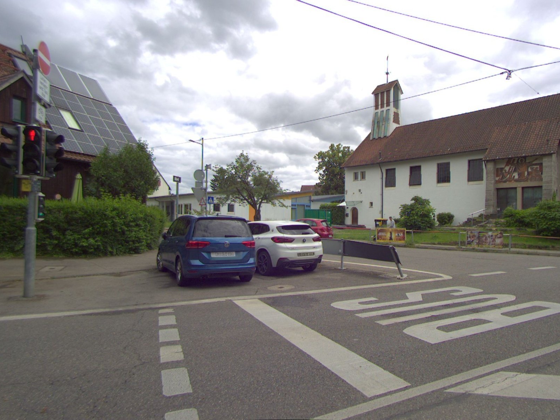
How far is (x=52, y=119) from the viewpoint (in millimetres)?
16114

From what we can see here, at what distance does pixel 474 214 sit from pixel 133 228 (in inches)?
1132

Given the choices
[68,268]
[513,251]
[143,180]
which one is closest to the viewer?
[68,268]

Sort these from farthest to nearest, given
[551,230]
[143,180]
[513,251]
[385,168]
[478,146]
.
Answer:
[385,168]
[478,146]
[551,230]
[513,251]
[143,180]

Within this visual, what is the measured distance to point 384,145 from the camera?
147 ft

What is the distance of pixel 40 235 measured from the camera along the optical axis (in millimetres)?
11746

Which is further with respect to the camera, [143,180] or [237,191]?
[237,191]

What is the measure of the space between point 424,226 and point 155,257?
1955 centimetres

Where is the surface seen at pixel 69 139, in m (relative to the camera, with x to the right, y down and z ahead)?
(-9.44, -3.05, 15.83)

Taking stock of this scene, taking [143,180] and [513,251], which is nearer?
[143,180]

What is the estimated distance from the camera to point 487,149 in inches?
1275

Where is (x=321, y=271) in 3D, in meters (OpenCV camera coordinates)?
(1.16, 1.65, 9.59)

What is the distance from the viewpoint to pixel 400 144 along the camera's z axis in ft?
139

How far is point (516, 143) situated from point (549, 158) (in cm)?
328

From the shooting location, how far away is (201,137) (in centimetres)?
3161

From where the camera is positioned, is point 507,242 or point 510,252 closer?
point 510,252

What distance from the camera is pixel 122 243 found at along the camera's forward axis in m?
13.2

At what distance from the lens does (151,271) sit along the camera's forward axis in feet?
31.2

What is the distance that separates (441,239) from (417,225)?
313 centimetres

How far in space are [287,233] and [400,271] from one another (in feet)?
10.5

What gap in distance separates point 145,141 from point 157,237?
4492 mm

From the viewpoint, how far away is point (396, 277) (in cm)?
873

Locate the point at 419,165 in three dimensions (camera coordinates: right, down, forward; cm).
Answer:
(1610, -498, 3943)
